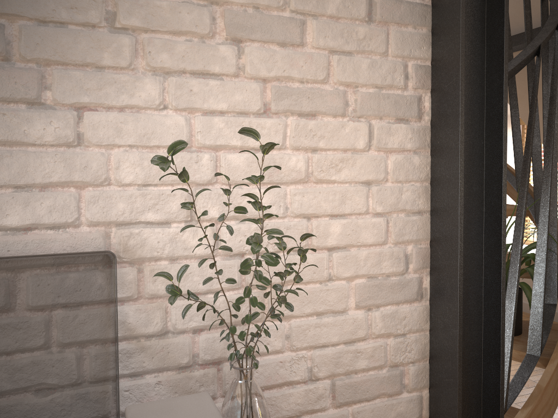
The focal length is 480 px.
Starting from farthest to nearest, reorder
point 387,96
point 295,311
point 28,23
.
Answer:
point 387,96
point 295,311
point 28,23

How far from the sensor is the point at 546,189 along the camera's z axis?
168 centimetres

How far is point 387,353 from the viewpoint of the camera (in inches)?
43.9

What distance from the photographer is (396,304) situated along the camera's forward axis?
1123 millimetres

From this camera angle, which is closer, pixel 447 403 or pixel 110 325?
pixel 110 325

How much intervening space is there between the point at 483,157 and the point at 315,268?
1.62 feet

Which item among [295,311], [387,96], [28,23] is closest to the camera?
[28,23]

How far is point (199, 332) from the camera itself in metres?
0.95

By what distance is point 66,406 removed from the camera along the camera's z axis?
83 centimetres

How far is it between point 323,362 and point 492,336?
418 millimetres

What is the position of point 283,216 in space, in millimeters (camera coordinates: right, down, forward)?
(9, 58, 1009)

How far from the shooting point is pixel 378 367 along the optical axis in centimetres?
111

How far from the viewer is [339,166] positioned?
1.05 meters

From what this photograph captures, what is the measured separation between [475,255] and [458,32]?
0.52 metres

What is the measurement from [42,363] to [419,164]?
2.86 feet

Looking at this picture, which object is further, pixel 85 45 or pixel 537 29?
pixel 537 29

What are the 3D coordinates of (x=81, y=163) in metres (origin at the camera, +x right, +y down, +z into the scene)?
(-0.35, -0.04, 0.86)

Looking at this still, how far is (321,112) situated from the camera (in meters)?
1.03

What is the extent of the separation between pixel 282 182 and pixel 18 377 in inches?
23.1

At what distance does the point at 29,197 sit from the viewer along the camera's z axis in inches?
32.7

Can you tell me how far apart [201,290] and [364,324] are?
1.27 feet

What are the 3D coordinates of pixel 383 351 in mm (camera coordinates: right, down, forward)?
(241, 375, 1111)
